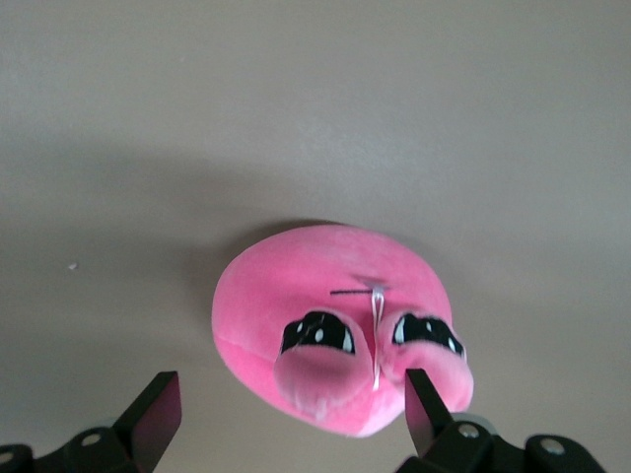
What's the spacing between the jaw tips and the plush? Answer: about 5.9 cm
